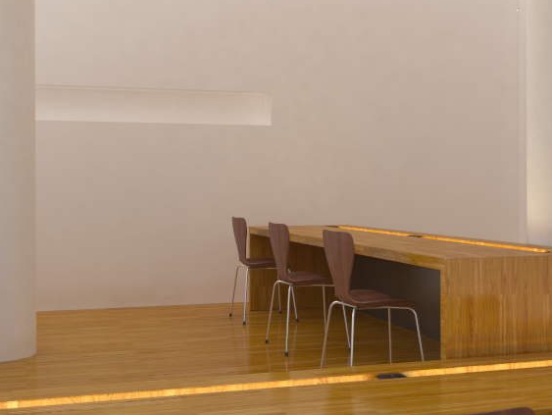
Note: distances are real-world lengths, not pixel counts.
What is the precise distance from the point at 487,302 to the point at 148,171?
3.79m

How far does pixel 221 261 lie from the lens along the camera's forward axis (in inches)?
267

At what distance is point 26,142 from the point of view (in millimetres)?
4629

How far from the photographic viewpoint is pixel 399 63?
714 cm

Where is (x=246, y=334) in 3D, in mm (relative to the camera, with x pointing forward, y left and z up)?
(5305, 176, -766)

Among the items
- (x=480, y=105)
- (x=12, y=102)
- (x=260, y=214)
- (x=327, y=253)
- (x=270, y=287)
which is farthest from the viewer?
(x=480, y=105)

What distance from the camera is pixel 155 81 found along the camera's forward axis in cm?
661

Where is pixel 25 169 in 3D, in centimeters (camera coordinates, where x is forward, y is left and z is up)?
(463, 130, 20)

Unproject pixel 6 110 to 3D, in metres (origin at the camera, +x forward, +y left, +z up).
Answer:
(4.53, 1.38, 0.50)

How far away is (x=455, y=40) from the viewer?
727cm

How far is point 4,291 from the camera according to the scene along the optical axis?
4.54 metres

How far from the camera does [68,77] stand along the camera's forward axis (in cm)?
644

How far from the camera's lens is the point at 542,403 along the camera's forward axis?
2.56m

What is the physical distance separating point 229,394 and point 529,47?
92.8 inches

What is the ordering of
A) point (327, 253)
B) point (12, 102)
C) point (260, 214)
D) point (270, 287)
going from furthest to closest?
point (260, 214) → point (270, 287) → point (12, 102) → point (327, 253)

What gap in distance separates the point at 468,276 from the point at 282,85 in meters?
3.84

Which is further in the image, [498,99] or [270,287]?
[498,99]

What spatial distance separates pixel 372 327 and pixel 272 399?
9.56 feet

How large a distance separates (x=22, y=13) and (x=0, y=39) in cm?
19

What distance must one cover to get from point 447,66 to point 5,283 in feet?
13.9

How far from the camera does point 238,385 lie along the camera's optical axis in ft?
9.49

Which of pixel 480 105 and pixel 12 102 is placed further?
pixel 480 105

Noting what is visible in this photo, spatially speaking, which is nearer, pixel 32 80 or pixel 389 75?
pixel 32 80
